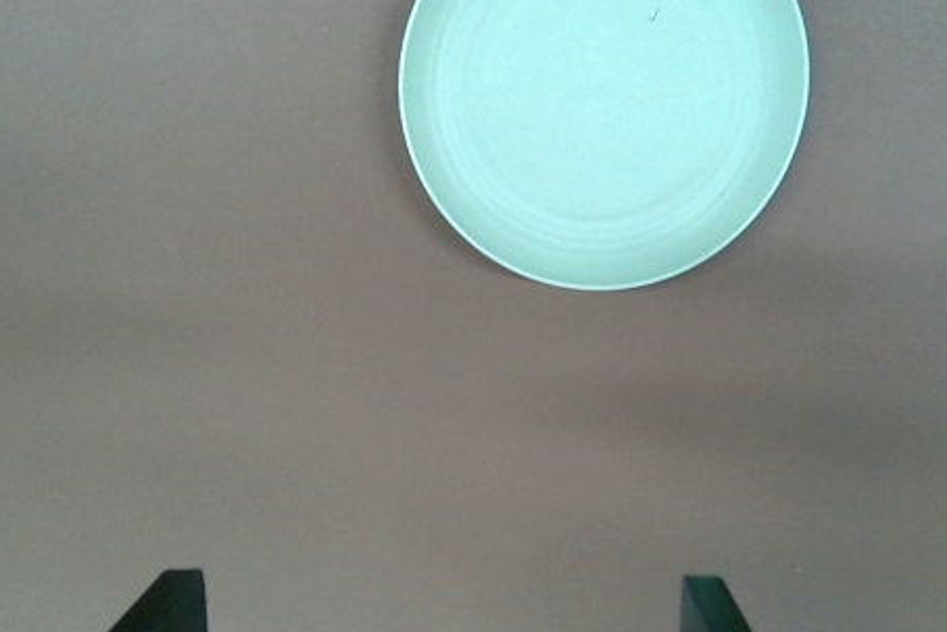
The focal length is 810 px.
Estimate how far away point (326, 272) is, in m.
0.500
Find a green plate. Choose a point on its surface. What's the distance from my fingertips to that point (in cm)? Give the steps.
Where the fingertips would meet: at (450, 593), depth ~ 16.4 cm
Green plate: at (603, 78), depth ~ 46.0 cm
Ahead = object depth - fingertip depth = 46.0 - 16.4 = 29.6 cm
Right of the fingertips ~ 6.8 cm
Down from the fingertips ~ -18.6 cm
Distance = sqrt(ahead**2 + right**2 + down**2) = sqrt(29.6**2 + 6.8**2 + (-18.6)**2) = 35.6 cm
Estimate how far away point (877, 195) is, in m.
0.482
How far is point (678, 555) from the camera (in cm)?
55.1
